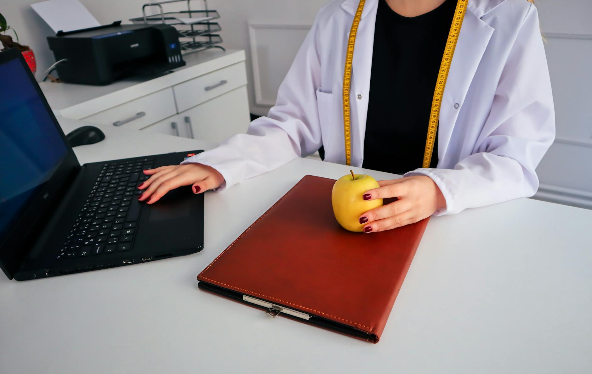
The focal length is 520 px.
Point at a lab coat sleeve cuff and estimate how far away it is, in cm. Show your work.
Location: (440, 186)
Edge pixels: (421, 169), (453, 210)
Size in the image = sqrt((453 - 421)^2 + (210 - 169)^2) = 52 px
Actual size: about 7.5 cm
Distance from the camera = focal length * actual size / size in the image = 520 * 7.5 / 52 = 75.0 cm
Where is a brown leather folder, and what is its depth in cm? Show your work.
Location: (316, 265)
Edge pixels: (220, 255), (405, 274)
Size in the image = sqrt((405 - 220)^2 + (274 - 255)^2) = 186 px
Actual size: about 22.9 cm
Distance from the camera = focal length * actual size / size in the image = 520 * 22.9 / 186 = 64.0 cm
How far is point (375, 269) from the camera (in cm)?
63.0
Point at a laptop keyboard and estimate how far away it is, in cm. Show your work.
Location: (108, 211)
Edge pixels: (81, 256), (141, 158)
Size in the image = sqrt((141 - 81)^2 + (256 - 158)^2) = 115 px
Actual size: about 17.0 cm
Distance from the camera = focal length * actual size / size in the image = 520 * 17.0 / 115 = 76.9 cm
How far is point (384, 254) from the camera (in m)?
0.653
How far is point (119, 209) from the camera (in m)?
0.778
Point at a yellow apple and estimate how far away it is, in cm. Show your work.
Location: (353, 199)
Edge pixels: (345, 229), (359, 174)
Size in the image = sqrt((359 - 345)^2 + (229 - 174)^2) = 57 px
Actual size: about 7.5 cm
Distance from the camera = focal length * actual size / size in the image = 520 * 7.5 / 57 = 68.4 cm
